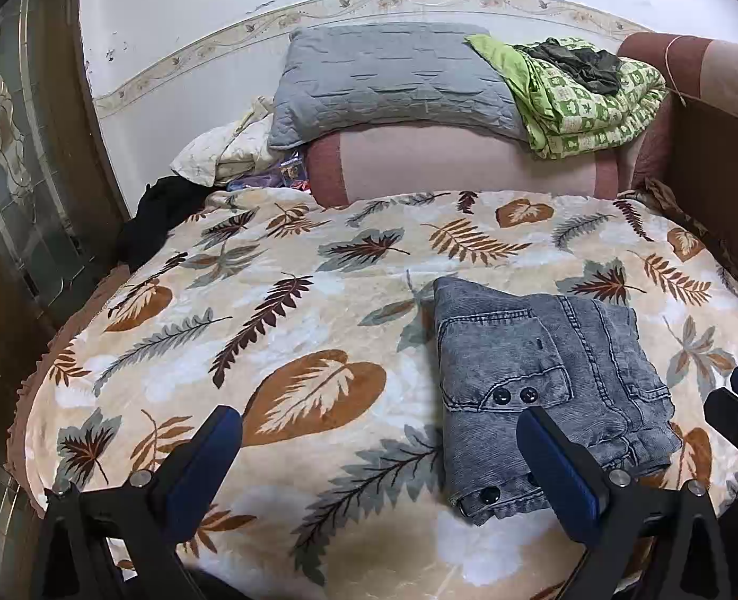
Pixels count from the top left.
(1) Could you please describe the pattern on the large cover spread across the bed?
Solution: Brown, dark red and grey-green leaves
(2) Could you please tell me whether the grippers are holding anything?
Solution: No, the grippers are open and not holding anything.
(3) Camera-to-dark cloth seen at (161, 216) range? Reply in plain English.
Solution: Looks like 68.8 cm.
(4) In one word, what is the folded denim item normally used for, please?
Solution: Wearing
(5) What's the range from the camera to the pink bolster seen at (464, 163)? Reply in plain English.
Solution: Maybe 66.9 cm.
(6) Compare the depth of the grey pillow seen at (395, 78) and the grey-blue denim pants seen at (548, 375). Which is farther? Reply in plain English.
Solution: The grey pillow is further away.
(7) Which has more distance from the camera: point (572, 305) or the green patterned quilt seen at (591, 100)? Reply in plain English.
Solution: The green patterned quilt seen at (591, 100) is the farther one.
